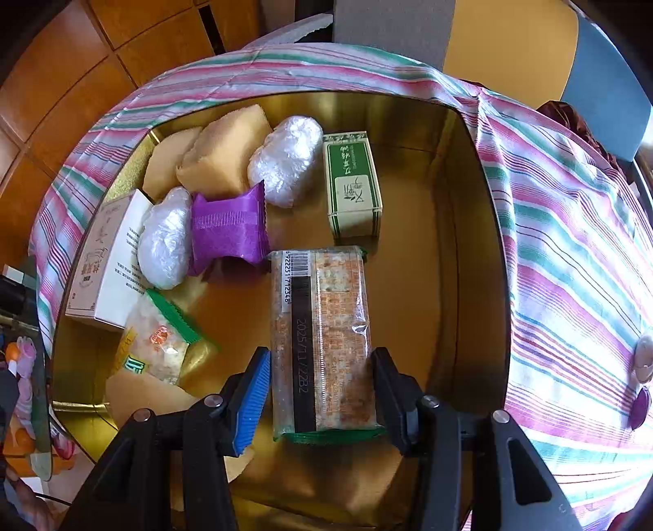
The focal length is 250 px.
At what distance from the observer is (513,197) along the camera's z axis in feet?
0.52

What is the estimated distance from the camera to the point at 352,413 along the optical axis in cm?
9.6

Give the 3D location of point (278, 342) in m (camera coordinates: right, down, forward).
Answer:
(-0.019, 0.025, 0.108)

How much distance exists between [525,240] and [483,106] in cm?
19.4

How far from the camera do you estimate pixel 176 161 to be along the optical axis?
0.17 m

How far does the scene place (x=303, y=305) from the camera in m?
0.11

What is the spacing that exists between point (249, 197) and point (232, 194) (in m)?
0.02

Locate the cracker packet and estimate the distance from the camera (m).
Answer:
(324, 339), 0.107 m

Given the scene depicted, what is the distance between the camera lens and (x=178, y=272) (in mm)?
164

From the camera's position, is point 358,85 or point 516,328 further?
point 358,85

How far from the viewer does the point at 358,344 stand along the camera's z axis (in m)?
0.11

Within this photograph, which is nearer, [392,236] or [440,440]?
[440,440]

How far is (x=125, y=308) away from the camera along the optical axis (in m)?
0.15

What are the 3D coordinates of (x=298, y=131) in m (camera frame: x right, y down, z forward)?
(-0.018, -0.120, 0.169)

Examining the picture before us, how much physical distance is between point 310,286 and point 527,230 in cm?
18.0

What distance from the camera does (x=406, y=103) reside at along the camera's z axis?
0.492ft

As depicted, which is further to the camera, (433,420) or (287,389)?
(287,389)

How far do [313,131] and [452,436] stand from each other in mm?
209

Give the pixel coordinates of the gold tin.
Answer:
(469, 253)
